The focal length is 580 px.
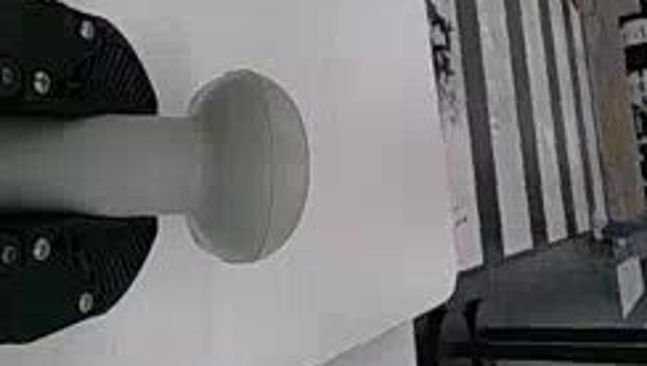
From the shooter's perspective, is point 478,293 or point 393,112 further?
point 478,293

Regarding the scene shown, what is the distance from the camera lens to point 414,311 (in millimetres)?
502

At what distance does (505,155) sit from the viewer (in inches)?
127.66

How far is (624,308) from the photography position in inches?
237.09

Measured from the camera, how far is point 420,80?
56.4cm

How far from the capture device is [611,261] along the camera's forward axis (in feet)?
18.897

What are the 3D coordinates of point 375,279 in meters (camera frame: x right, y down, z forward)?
(0.041, 0.076, 0.454)

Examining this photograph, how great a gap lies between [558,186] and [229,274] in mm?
4260

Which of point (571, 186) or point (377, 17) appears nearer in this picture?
point (377, 17)

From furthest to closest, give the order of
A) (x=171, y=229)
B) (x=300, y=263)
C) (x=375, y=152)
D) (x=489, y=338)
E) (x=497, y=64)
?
(x=497, y=64) > (x=489, y=338) > (x=375, y=152) > (x=300, y=263) > (x=171, y=229)

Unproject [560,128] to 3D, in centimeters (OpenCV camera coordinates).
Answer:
(190.0, -43.7, 454.6)

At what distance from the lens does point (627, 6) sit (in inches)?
238.67

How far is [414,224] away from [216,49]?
26.0 cm

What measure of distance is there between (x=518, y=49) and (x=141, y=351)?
3.870 metres

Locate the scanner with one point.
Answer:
(247,168)

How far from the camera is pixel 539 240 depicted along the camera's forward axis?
3.630 meters

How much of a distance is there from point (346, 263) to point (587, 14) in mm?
6648

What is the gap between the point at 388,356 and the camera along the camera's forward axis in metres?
0.541
